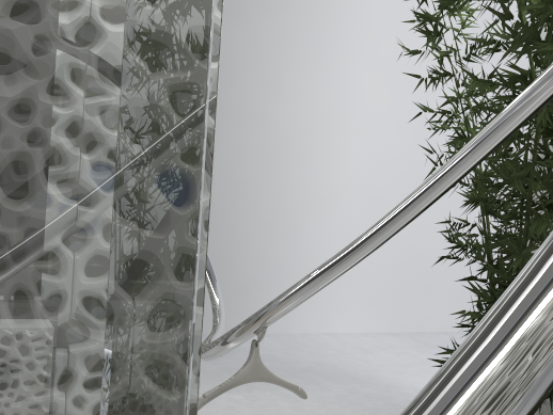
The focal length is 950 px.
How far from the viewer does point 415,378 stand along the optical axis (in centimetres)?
718

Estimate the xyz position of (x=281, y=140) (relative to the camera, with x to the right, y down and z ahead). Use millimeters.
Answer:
(47, -627, 8814)

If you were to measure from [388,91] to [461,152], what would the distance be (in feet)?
22.7

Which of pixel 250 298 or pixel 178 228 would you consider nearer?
pixel 178 228

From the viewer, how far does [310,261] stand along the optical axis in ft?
29.4

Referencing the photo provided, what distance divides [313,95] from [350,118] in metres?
0.44

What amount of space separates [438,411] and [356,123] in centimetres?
859

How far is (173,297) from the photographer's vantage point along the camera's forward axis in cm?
145

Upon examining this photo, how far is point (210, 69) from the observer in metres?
1.45

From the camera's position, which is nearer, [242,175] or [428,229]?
[242,175]

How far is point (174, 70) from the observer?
1433mm

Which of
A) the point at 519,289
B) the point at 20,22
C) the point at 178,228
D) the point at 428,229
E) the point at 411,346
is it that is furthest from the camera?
the point at 428,229

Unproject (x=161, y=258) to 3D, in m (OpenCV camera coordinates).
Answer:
(-0.17, 0.08, 1.44)

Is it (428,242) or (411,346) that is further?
(428,242)

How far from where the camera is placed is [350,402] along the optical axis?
6307 mm

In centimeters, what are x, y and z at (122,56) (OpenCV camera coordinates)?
(-23, -22, 141)

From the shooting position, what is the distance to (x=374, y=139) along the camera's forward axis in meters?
9.12

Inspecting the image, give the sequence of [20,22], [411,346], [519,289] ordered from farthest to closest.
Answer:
[411,346] → [20,22] → [519,289]

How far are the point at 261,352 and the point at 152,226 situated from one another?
659 centimetres

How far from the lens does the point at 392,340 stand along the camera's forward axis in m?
8.80

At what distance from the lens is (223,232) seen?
8.69 metres

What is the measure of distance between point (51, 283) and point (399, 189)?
800 centimetres

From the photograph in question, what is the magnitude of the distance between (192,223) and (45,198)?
0.22 meters
